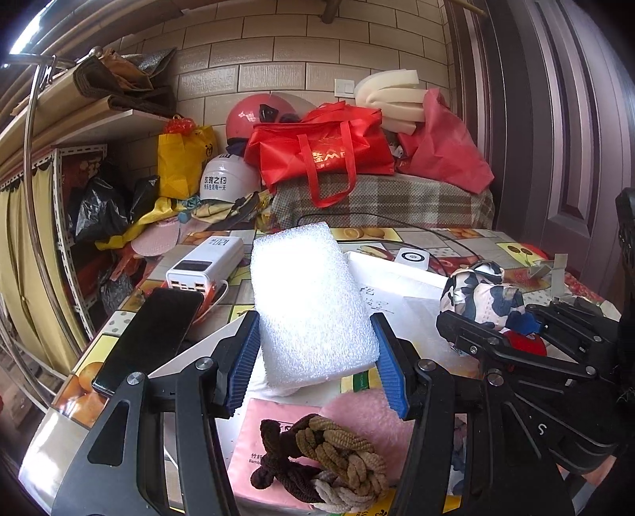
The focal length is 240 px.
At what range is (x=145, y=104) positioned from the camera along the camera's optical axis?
19.67 inches

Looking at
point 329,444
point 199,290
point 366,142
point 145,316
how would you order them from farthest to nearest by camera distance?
point 366,142
point 199,290
point 145,316
point 329,444

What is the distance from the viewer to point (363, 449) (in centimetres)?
7.3

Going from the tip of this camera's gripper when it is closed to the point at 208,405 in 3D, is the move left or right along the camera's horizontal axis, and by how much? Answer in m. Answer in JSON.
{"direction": "left", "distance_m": 0.031}

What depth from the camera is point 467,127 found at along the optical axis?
723 mm

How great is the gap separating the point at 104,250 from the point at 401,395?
106.5 centimetres

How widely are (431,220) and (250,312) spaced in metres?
0.691

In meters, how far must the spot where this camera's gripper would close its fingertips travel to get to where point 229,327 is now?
0.089

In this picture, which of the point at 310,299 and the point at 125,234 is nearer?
the point at 310,299

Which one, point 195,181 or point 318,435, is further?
point 195,181

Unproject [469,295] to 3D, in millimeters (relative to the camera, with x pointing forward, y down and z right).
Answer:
(141, 24, 105)

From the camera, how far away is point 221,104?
78.0 centimetres

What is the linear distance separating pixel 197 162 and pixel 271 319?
2.412 ft

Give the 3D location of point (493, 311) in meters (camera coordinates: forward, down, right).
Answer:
(0.127, 0.034, 0.118)

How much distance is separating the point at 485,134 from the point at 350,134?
1.855 feet

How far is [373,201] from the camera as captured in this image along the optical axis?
0.656 m

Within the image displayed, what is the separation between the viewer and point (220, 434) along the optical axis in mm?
129

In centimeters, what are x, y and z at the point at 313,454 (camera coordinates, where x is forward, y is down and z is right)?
(7.3, 7.6, 0.0)

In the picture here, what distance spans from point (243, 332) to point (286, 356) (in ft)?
0.075

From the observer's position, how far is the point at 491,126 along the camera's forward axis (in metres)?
0.620

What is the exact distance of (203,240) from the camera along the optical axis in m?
0.469

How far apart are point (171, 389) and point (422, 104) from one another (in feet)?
2.813

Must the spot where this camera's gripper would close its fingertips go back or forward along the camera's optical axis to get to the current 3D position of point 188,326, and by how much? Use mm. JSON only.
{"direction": "forward", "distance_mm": 82}

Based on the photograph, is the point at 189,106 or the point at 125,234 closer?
the point at 125,234

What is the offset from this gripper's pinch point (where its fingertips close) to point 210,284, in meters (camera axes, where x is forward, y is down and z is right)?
(0.150, -0.005, -0.127)

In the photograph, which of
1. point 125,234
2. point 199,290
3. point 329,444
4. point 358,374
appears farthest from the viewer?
point 125,234

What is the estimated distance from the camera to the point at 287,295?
122mm
